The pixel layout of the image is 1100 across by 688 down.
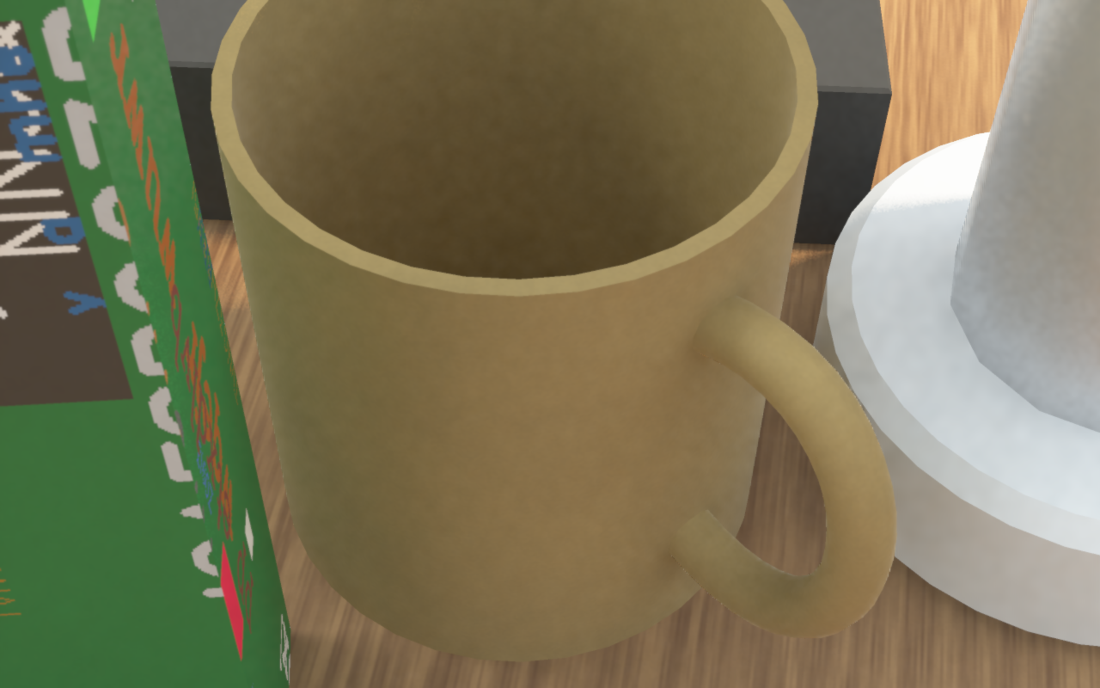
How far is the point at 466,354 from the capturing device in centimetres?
22.6

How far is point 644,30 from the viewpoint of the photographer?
0.28 m

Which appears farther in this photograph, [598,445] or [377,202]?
[377,202]

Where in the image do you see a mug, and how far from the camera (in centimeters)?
(547, 392), 23.3 centimeters

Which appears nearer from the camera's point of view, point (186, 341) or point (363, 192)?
point (186, 341)

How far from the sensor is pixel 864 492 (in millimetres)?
227

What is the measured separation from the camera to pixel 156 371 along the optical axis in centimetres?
17.9

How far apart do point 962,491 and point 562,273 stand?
10.0 cm

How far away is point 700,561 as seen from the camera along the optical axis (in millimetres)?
273

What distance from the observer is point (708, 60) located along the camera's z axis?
0.28 meters

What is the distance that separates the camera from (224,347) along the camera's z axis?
0.748ft

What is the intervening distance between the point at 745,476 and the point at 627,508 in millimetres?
38

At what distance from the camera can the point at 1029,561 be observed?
0.28m

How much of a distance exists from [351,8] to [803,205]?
11.5 centimetres

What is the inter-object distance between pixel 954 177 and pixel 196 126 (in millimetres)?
153

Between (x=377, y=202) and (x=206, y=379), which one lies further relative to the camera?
(x=377, y=202)

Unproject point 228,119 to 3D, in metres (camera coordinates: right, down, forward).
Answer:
(-0.047, -0.032, 0.238)

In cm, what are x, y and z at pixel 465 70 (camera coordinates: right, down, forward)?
(-1.5, -5.0, 29.8)
